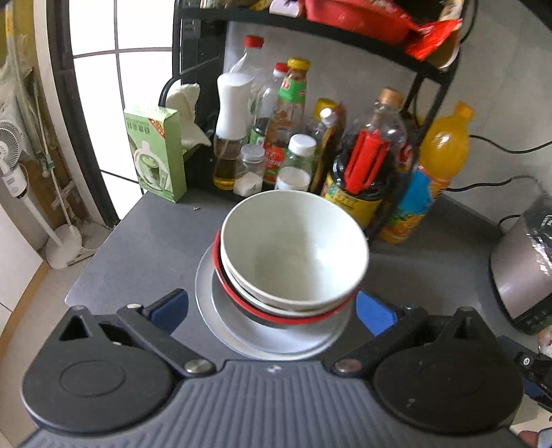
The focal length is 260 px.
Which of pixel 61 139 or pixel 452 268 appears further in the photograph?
pixel 61 139

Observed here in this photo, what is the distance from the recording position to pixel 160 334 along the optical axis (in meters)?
0.073

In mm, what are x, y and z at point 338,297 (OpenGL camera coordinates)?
(60, -61, -225)

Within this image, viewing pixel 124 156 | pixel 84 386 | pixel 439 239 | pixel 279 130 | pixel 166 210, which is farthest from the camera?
pixel 124 156

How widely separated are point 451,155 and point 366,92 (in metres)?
0.222

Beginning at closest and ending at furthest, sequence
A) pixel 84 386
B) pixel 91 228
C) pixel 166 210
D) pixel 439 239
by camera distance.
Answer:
pixel 84 386, pixel 166 210, pixel 439 239, pixel 91 228

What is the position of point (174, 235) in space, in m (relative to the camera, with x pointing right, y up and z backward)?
(-0.164, -0.006, -0.402)

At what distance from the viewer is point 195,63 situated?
39.5 centimetres

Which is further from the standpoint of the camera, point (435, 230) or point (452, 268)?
point (435, 230)

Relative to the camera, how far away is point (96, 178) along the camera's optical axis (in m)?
1.014

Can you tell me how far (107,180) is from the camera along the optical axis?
3.314ft

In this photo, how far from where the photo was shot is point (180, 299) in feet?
0.403

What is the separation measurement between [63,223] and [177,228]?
4.380ft

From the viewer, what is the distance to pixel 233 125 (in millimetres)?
375

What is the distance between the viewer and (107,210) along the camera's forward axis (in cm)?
119.9

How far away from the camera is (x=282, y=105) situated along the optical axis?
360 mm

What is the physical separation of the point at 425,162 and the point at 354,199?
0.127 meters

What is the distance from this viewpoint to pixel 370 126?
30.2cm

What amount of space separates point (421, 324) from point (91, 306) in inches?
15.66

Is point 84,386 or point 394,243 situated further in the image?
point 394,243

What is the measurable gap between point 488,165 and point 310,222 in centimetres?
47.6

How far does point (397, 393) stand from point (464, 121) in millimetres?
382

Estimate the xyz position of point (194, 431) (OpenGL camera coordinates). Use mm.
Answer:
(-15, -39, -37)
